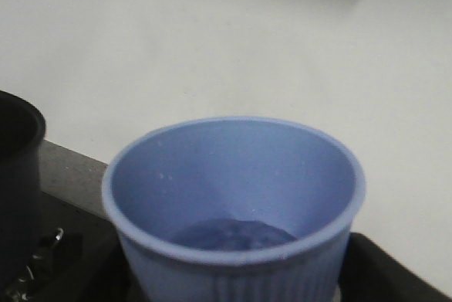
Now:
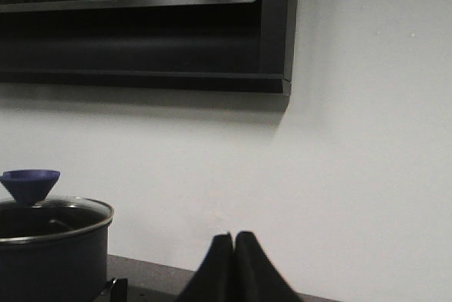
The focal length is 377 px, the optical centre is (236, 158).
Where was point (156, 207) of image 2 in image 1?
[150, 106]
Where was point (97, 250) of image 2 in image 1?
[8, 196]
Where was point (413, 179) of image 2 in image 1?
out of view
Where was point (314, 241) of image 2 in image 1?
[378, 194]
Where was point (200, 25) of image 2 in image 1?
out of view
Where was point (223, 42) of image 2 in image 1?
out of view
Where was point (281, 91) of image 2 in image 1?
out of view
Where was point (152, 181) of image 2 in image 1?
[146, 66]
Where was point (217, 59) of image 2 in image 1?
out of view
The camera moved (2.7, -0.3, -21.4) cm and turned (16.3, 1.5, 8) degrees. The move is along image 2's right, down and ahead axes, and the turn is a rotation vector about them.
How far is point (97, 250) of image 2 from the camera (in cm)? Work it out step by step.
Match in image 1: (8, 196)
Lens distortion: small
Corrected for the turn = (8, 196) rotated by (-16.3, -1.5, -8) degrees = (-10, 349)
Parallax in x = -10 - 97 = -107 px
Pixels from centre = -10 - 236 = -246 px
Depth = (focal length × move right - pixels from centre × move ahead) / parallax = (377 × 2.7 - (-246) × (-21.4)) / (-107) = (1017.9 - 5264.4) / (-107) = -4246.5 / (-107) = 39.7 cm
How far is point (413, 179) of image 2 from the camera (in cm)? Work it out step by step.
Match in image 1: out of view, so can't triangulate
Depth ≈ 52.7 cm
